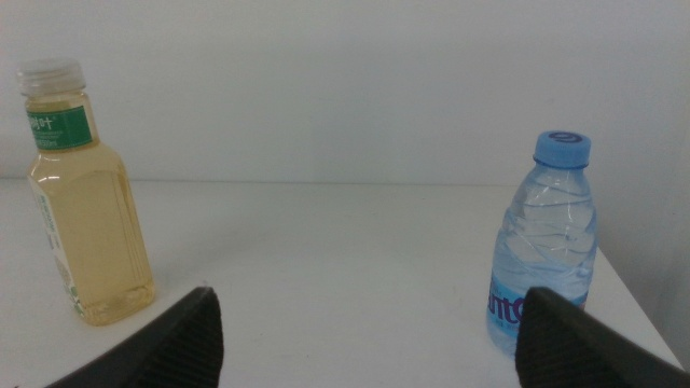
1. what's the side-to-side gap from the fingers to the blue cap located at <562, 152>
121 mm right.
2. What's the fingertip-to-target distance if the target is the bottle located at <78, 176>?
298 mm.
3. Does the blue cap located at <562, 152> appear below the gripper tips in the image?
No.
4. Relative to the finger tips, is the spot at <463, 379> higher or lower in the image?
Lower.
